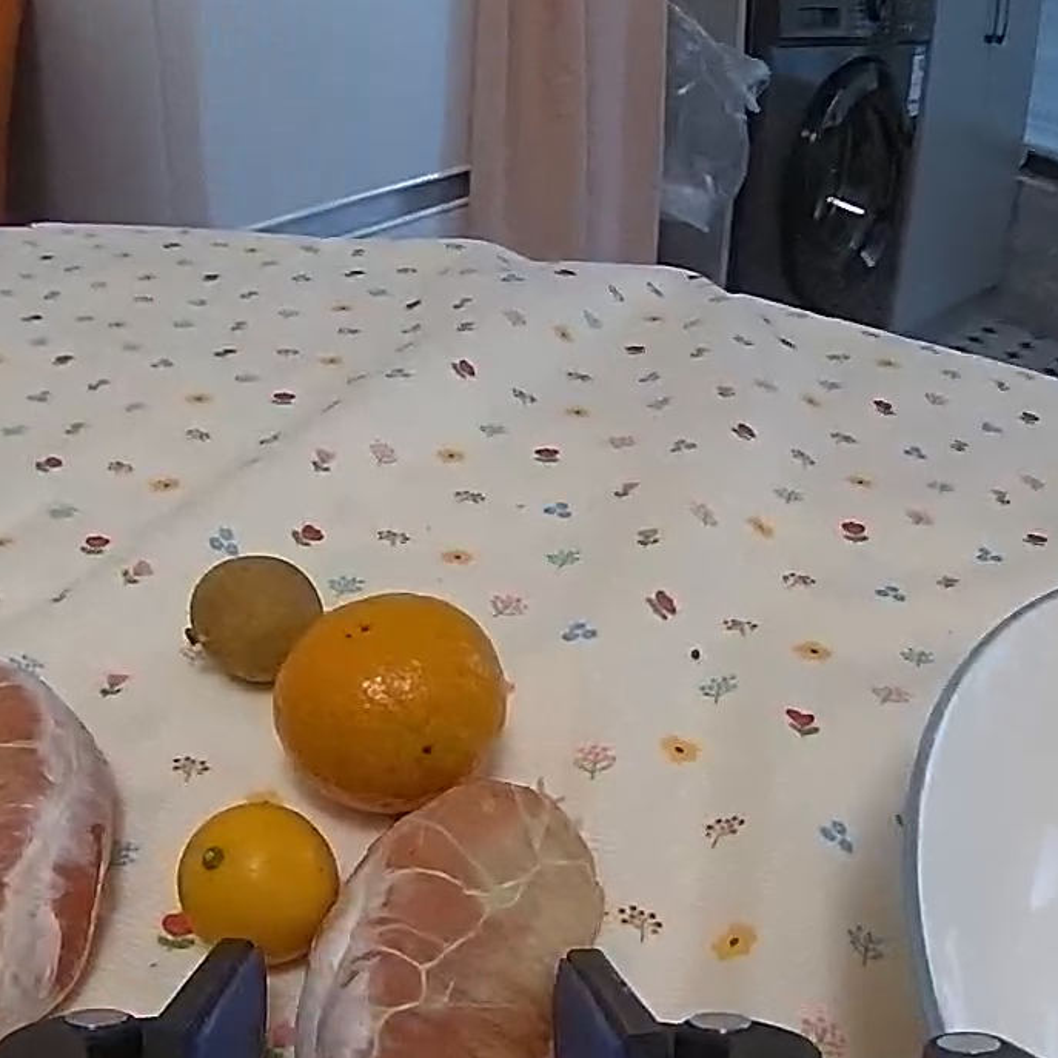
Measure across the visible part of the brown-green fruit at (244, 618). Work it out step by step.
Actual size ≈ 2.5 cm
Edge pixels: (214, 661), (286, 560)
Apparent size = √((286 − 214)² + (661 − 560)²) = 124 px
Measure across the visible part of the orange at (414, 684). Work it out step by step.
Actual size ≈ 3.9 cm
Edge pixels: (291, 757), (488, 642)
Apparent size = √((488 − 291)² + (757 − 642)²) = 228 px
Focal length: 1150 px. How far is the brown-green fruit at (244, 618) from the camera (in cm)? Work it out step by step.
Distance from the camera = focal length × actual size / apparent size = 1150 × 2.5 / 124 = 23.2 cm
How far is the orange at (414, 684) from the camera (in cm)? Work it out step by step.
Distance from the camera = focal length × actual size / apparent size = 1150 × 3.9 / 228 = 19.7 cm
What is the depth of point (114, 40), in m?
0.861
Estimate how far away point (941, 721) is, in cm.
16.6
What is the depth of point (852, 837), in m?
0.197
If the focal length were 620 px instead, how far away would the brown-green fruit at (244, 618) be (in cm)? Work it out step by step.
Distance from the camera = focal length × actual size / apparent size = 620 × 2.5 / 124 = 12.5 cm
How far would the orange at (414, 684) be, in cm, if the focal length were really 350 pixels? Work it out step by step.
Distance from the camera = focal length × actual size / apparent size = 350 × 3.9 / 228 = 6.0 cm
